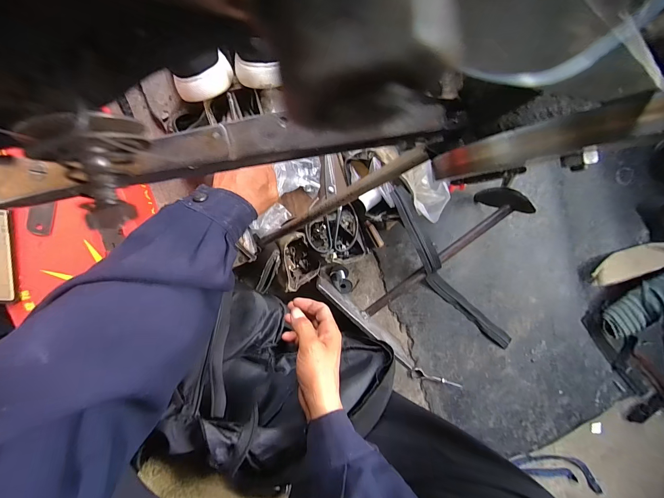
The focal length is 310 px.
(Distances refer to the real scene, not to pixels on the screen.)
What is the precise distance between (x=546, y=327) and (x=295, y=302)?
572 millimetres

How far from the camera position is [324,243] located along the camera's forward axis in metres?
0.568

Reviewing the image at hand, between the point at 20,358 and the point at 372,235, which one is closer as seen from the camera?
the point at 20,358

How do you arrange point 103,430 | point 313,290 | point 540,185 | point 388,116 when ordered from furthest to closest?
1. point 540,185
2. point 313,290
3. point 103,430
4. point 388,116

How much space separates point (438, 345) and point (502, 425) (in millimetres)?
226

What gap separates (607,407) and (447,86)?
0.828 m

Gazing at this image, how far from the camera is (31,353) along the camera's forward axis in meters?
0.201

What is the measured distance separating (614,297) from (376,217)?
1.732ft

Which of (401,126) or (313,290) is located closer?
(401,126)

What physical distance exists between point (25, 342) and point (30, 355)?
1.5 centimetres

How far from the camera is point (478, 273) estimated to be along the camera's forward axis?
2.160 feet

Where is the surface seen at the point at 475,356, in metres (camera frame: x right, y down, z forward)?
(0.314, 0.236, 0.671)

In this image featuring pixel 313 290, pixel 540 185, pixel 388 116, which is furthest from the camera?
pixel 540 185

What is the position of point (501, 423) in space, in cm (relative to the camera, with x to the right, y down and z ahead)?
(37.1, 38.3, 67.1)

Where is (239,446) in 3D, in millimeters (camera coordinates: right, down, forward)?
(-104, 222, 344)

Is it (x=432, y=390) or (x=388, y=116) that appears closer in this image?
(x=388, y=116)

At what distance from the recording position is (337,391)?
1.196ft

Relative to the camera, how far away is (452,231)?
0.651 meters

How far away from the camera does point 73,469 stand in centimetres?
21.3

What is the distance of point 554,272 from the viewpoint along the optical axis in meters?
0.662

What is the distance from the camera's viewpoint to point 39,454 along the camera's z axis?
0.601 ft

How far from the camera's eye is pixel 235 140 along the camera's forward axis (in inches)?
6.61

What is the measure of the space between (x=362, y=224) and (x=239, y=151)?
0.458 meters
